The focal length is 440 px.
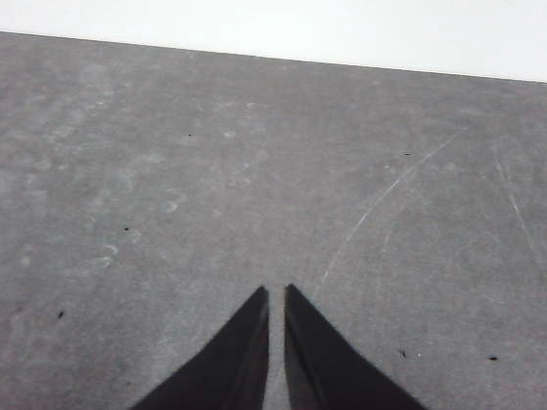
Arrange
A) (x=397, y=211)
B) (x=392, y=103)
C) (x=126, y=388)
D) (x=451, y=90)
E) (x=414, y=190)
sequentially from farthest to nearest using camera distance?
1. (x=451, y=90)
2. (x=392, y=103)
3. (x=414, y=190)
4. (x=397, y=211)
5. (x=126, y=388)

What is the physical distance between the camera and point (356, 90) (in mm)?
605

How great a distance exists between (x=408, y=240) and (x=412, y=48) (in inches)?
17.38

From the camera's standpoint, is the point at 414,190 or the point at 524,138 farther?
the point at 524,138

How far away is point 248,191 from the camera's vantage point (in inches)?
14.77

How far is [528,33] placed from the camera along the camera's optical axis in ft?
2.137

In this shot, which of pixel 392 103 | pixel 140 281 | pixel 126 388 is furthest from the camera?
pixel 392 103

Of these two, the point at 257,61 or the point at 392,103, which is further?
the point at 257,61

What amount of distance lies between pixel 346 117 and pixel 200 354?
469 millimetres

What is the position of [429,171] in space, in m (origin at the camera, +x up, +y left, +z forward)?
(0.033, -0.154, 0.432)

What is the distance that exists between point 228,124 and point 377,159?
6.47 inches

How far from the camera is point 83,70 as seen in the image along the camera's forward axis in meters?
0.570

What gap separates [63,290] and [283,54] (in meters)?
0.528

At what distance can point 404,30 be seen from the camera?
2.157ft

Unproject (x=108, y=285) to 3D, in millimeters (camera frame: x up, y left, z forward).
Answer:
(-50, 102, 274)

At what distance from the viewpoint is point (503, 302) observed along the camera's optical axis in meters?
0.294

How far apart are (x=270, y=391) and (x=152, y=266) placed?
116 millimetres

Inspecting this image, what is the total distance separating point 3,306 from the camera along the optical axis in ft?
0.834

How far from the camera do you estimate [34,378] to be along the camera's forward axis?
221mm

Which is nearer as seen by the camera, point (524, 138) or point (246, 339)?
point (246, 339)

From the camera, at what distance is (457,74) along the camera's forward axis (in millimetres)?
694

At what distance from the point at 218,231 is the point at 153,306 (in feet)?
0.267

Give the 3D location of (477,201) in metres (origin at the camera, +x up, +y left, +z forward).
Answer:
(0.004, -0.183, 0.395)
